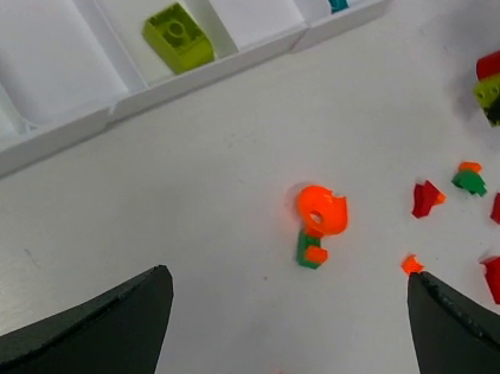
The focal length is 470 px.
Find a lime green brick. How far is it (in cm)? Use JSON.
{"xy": [172, 31], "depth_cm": 34.7}
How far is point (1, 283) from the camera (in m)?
0.282
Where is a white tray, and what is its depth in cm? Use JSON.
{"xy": [40, 15], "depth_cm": 31.7}
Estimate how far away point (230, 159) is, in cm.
37.0
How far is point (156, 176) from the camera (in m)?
0.340
